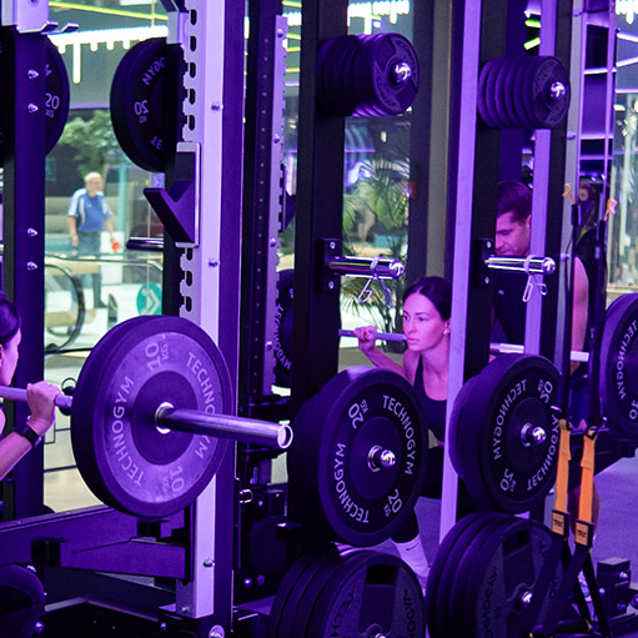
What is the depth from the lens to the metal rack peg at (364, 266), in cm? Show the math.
Edge pixels: (324, 264), (404, 268)
Actual span parallel to the image plane ≈ 20.1 cm
Apparent span = √((404 - 324)² + (268 - 264)²) = 80 px
Focal length ≈ 1460 px
Depth = focal length · actual span / apparent span = 1460 · 20.1 / 80 = 366.8 cm
